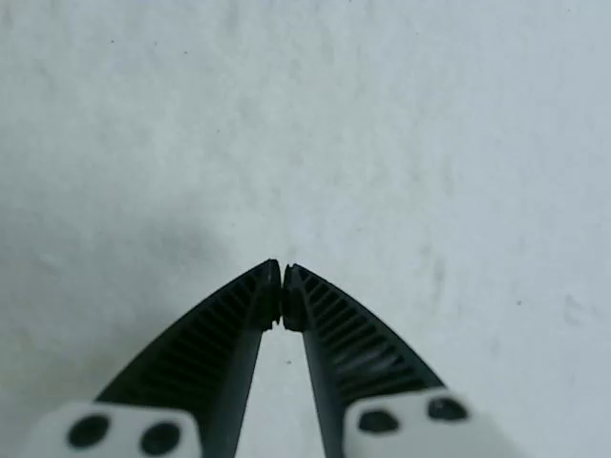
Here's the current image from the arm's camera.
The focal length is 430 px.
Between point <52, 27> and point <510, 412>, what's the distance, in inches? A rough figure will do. Estimated: 10 in.
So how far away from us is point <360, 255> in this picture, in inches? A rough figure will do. Estimated at 7 in.
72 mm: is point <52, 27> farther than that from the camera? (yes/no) Yes
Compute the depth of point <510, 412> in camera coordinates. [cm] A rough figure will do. Looks like 20 cm.
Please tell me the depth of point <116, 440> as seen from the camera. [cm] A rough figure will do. About 7 cm from the camera.
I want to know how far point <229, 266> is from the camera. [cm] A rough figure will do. It's roughly 16 cm from the lens.
